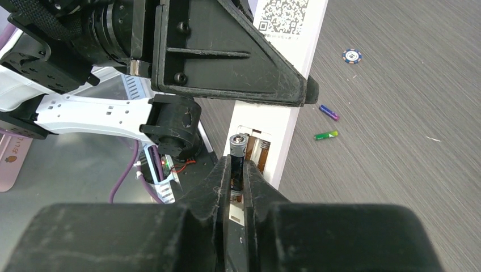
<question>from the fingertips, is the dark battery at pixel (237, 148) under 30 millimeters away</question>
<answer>yes</answer>
